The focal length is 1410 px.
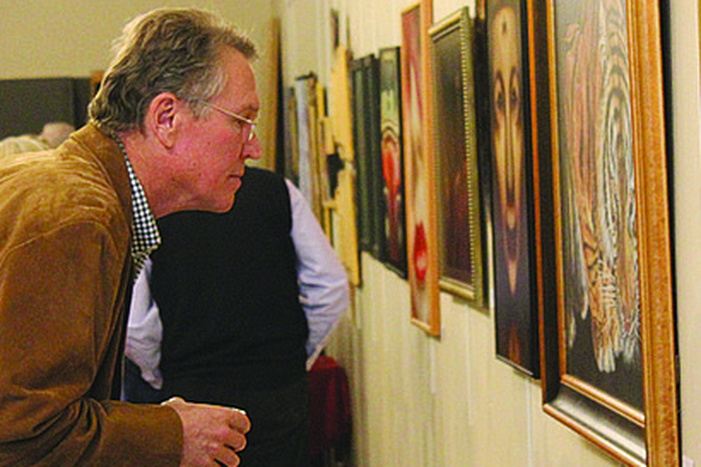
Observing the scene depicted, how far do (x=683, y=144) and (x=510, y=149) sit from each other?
1.09m

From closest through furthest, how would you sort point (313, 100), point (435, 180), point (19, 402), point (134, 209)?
point (19, 402) → point (134, 209) → point (435, 180) → point (313, 100)

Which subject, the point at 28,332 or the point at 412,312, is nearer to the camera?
the point at 28,332

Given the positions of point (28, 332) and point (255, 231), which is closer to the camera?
point (28, 332)

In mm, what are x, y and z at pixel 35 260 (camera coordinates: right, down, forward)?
(-500, 43, 2246)

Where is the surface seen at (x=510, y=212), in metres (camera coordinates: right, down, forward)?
(0.40, -0.05, 3.51)

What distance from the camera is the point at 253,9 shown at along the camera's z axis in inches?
592

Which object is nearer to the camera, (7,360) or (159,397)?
(7,360)

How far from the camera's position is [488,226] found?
4.01 m

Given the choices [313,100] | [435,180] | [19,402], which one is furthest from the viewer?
[313,100]

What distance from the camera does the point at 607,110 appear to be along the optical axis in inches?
105

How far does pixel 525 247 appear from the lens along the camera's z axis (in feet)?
10.9

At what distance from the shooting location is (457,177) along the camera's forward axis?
14.1 ft

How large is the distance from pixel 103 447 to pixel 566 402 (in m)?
1.19

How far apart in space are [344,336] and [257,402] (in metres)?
3.56

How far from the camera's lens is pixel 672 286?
2504mm

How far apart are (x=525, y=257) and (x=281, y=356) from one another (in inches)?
74.0

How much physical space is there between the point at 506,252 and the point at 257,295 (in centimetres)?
163

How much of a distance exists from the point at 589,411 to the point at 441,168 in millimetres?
1684

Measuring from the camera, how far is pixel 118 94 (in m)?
2.61

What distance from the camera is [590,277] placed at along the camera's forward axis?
2.89 metres

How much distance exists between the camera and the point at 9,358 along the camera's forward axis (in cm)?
221

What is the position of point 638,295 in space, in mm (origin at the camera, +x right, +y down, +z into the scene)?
(524, 112, 2567)
